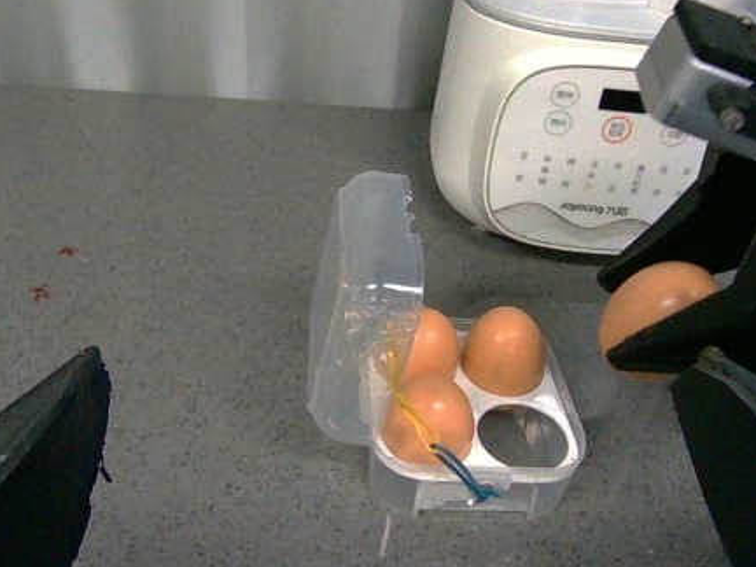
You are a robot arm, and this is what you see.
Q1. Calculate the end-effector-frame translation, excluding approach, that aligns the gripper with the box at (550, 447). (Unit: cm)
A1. right by 9 cm, down by 18 cm

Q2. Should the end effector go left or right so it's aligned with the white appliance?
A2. right

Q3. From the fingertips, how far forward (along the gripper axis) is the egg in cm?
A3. approx. 13 cm

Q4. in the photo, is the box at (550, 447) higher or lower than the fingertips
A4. lower

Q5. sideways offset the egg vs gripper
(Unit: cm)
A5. right by 11 cm

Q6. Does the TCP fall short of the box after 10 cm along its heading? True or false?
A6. true

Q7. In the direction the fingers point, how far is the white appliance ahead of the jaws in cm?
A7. approx. 33 cm

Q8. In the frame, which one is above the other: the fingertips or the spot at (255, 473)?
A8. the fingertips

